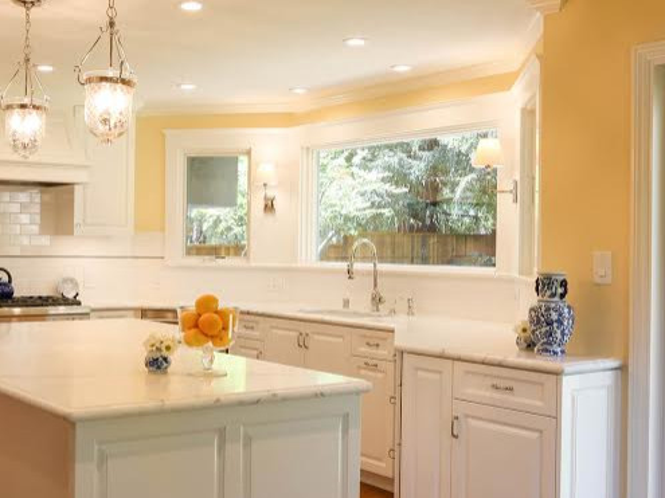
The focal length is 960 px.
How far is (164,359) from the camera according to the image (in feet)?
9.81

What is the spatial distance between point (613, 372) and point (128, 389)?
1.94 m

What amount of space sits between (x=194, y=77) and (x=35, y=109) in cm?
206

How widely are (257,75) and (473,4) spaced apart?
179 centimetres

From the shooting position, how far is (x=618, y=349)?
378 cm

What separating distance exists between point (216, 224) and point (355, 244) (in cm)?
114

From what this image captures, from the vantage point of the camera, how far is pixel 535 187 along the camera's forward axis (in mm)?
5199

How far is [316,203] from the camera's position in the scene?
21.6 ft

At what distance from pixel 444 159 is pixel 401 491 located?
2366 millimetres

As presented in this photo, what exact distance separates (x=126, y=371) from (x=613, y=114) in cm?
210

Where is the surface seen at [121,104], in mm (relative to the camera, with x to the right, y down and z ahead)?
(-723, -497, 3226)

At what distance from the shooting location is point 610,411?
372cm

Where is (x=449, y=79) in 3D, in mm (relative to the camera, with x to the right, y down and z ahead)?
(650, -965, 5659)

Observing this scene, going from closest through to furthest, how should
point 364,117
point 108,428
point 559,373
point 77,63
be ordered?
point 108,428 → point 559,373 → point 77,63 → point 364,117

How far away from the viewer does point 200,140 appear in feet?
22.1

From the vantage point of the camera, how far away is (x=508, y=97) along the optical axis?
5327mm

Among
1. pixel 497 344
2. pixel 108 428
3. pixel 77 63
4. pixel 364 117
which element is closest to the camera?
pixel 108 428

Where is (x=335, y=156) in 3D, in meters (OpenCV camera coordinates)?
(0.00, -0.62, 6.52)

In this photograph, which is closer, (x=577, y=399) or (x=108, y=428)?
(x=108, y=428)

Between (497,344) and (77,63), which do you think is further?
(77,63)

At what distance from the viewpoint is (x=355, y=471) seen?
116 inches

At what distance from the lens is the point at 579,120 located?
3.98 metres
